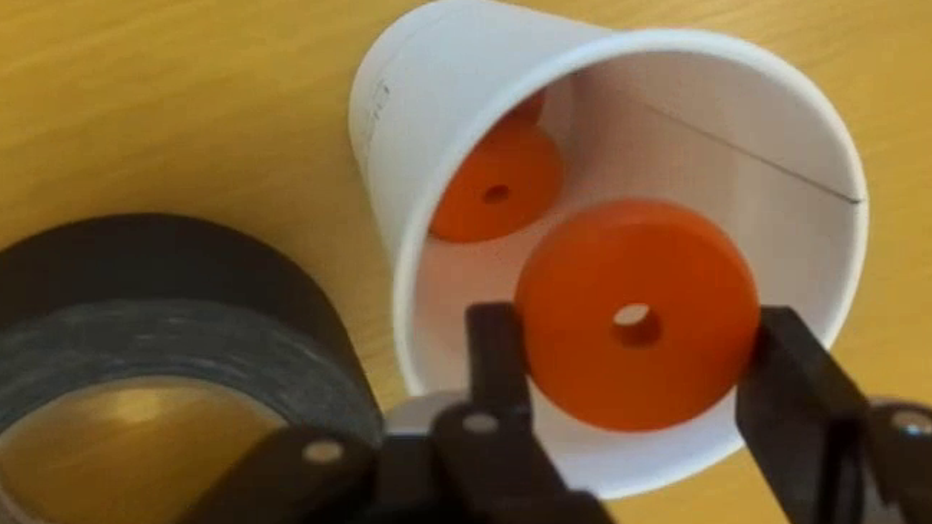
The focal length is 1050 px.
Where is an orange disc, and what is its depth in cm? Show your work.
Location: (634, 286)
Edge pixels: (615, 202), (663, 427)
Size in pixels = √((663 − 615)² + (427 − 202)²) = 230 px
Physical size ≈ 3.6 cm
Distance from the camera = focal length × physical size ÷ size in pixels = 1050 × 3.6 ÷ 230 = 16.4 cm
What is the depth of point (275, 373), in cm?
23.5
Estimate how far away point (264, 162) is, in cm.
26.7
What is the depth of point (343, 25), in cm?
25.9
